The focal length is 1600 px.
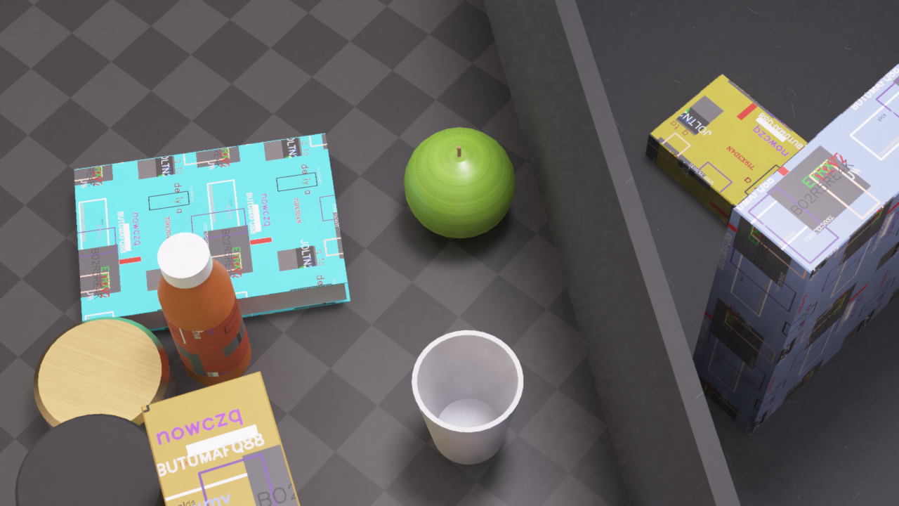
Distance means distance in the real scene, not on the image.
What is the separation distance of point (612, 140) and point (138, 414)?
1.135 ft

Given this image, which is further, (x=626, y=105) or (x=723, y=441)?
(x=626, y=105)

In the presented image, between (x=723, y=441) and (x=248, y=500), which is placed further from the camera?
(x=723, y=441)

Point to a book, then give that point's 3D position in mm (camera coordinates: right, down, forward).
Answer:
(223, 203), at (-150, -33, 1064)

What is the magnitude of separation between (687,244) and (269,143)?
291 mm

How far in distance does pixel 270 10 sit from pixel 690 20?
1.009 feet

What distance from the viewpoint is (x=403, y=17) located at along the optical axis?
117.1 centimetres

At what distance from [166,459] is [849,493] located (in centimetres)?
44.4

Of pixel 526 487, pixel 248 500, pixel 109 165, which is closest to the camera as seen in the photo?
pixel 248 500

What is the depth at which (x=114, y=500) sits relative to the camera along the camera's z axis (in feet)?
2.78

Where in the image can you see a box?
(722, 145)

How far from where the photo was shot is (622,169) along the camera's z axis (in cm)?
84.5

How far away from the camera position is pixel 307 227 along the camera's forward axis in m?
1.05

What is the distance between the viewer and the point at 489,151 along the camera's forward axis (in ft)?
3.41

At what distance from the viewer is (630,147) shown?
110.9 cm

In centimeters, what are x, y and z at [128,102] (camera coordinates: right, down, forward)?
(-22.9, -10.7, 113.8)

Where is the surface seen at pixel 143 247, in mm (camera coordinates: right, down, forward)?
(-201, -4, 1049)

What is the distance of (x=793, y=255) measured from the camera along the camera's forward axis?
82.1cm

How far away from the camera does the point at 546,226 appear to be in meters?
1.08
